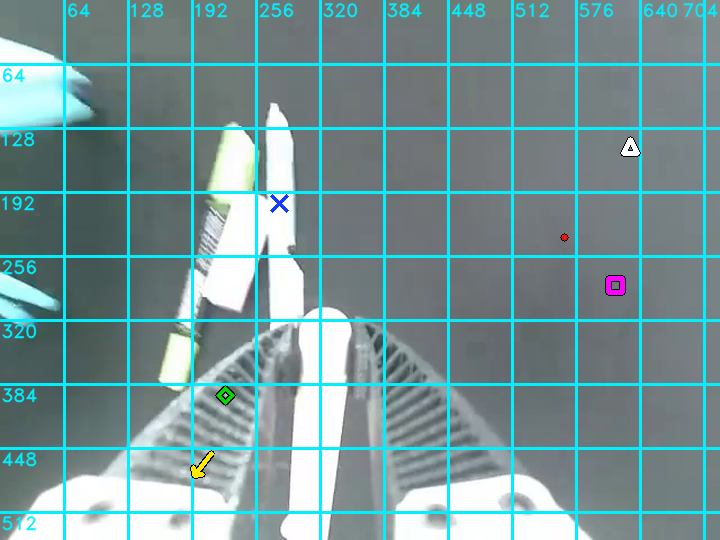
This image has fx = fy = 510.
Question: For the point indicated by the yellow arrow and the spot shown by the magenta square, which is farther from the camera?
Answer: The spot shown by the magenta square

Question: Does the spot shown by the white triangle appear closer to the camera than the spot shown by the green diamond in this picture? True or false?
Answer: False

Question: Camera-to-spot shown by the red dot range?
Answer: 32.3 cm

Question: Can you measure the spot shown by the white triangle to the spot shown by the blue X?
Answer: 23.5 cm

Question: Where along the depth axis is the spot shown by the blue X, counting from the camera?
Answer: 28.9 cm

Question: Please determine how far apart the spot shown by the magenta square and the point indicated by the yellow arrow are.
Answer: 31.2 cm

